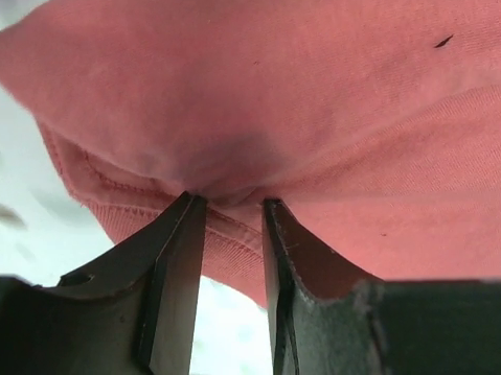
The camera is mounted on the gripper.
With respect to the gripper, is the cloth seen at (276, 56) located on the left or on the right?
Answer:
Right.
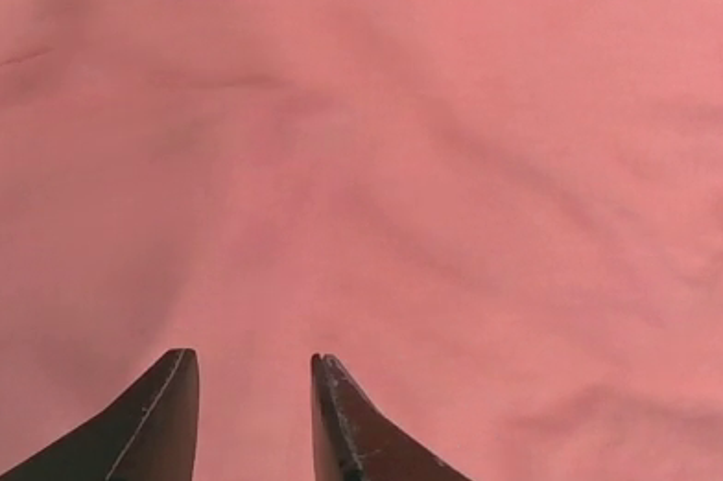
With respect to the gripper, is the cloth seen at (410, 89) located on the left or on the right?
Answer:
Right.
